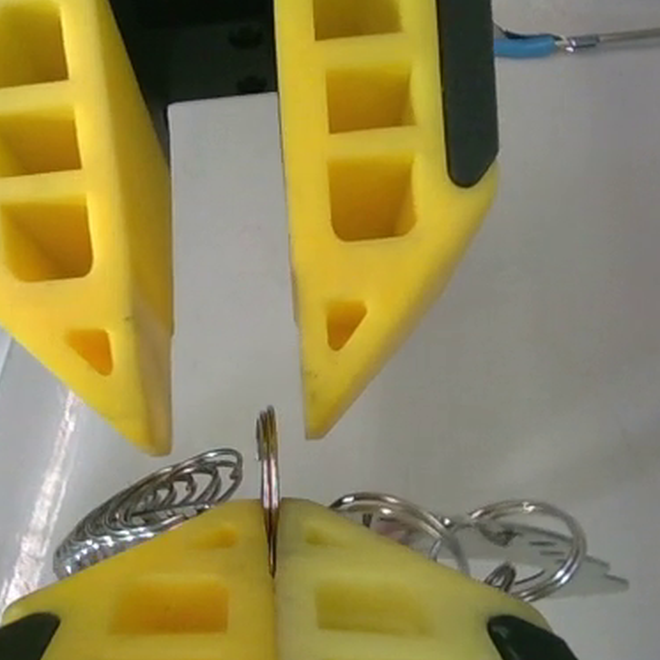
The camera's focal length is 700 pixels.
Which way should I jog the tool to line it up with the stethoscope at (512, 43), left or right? right
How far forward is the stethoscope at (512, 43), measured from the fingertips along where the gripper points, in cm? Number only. 32.2
